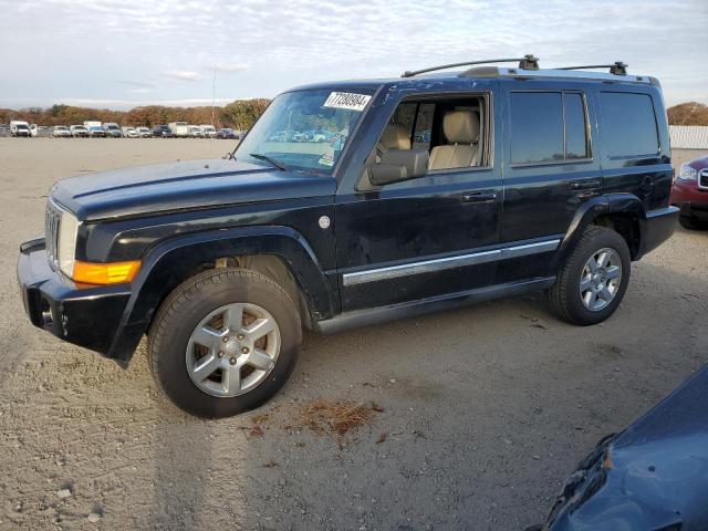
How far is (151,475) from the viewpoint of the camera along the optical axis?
2.93m

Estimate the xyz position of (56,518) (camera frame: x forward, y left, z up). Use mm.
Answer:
(2596, 1320, -1124)

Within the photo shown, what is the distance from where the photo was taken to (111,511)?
265cm

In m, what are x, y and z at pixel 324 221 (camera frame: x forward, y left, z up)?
(3.52, 0.18, 0.26)

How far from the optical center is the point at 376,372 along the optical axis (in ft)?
13.3

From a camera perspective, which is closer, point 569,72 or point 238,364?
point 238,364

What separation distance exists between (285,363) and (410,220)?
1213mm

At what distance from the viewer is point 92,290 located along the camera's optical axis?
3004 millimetres

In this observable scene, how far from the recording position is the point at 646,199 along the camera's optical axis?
5113mm

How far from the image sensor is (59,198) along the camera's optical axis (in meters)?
3.48

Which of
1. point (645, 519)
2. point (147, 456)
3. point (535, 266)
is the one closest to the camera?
point (645, 519)

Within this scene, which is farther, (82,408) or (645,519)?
(82,408)

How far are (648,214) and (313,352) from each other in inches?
126

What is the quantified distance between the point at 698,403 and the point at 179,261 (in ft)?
8.01

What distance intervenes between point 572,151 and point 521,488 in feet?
9.14

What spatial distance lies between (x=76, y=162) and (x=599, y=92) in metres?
21.9

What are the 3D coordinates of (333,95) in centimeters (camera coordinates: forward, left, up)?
(411, 14, 119)

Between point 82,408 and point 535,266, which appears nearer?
point 82,408

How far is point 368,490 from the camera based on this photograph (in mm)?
2824

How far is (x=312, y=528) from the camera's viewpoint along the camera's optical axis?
8.43 feet

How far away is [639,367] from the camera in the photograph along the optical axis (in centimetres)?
420

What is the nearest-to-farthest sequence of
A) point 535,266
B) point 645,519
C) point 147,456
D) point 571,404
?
point 645,519
point 147,456
point 571,404
point 535,266

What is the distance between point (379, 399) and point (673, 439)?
86.9 inches
